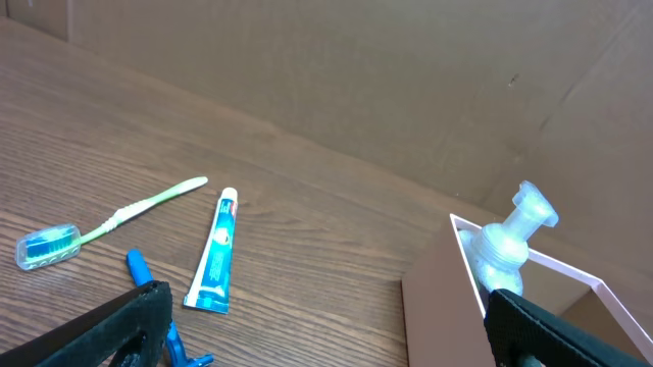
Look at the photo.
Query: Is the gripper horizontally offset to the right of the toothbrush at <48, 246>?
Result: Yes.
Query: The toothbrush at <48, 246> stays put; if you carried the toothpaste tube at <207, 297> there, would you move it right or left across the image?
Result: Left.
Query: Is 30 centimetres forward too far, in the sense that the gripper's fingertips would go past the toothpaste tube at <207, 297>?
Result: Yes.
